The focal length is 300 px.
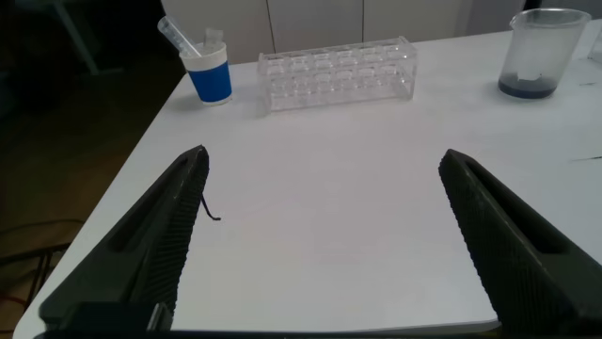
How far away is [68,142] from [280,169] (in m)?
2.345

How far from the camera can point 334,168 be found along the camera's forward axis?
1.229 feet

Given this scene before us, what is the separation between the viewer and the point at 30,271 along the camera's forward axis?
1.245 m

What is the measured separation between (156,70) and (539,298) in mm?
3348

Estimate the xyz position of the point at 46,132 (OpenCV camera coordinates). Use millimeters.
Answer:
(-1872, -271, 2262)

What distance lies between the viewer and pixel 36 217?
1557mm

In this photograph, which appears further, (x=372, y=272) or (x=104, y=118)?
(x=104, y=118)

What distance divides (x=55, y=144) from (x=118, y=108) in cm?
51.1

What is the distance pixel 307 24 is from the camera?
130.9 cm

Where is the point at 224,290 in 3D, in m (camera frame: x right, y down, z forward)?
(-0.064, 0.109, 0.271)

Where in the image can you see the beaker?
(544, 52)

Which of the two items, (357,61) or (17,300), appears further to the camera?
(17,300)

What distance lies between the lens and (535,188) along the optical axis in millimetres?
313

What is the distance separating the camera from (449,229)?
0.947 ft

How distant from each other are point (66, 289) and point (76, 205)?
1.883 metres

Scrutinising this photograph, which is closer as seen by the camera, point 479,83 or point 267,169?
point 267,169

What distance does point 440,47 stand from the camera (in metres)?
0.617

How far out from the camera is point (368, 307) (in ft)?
0.800
